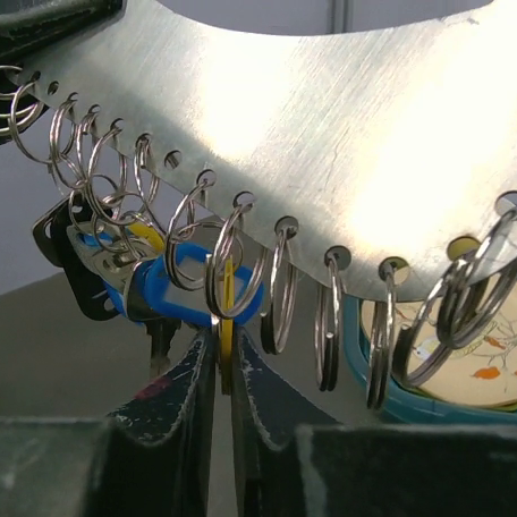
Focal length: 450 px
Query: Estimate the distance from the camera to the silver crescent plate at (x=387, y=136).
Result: It's roughly 0.074m from the lens.
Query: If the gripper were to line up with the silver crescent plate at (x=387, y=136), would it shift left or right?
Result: From what I can see, right.
